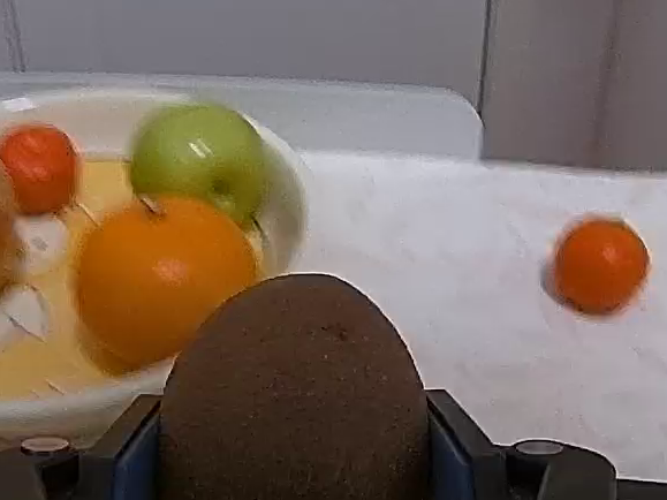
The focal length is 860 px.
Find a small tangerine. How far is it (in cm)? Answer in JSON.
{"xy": [37, 166], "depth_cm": 34.3}
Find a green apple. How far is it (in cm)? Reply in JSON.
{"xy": [201, 157], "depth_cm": 31.5}
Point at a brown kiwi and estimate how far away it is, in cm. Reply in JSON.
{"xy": [293, 427], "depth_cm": 12.3}
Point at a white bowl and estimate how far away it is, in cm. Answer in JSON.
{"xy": [296, 214], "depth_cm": 31.8}
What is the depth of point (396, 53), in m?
1.297
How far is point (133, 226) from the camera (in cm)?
26.6
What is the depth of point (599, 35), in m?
1.234
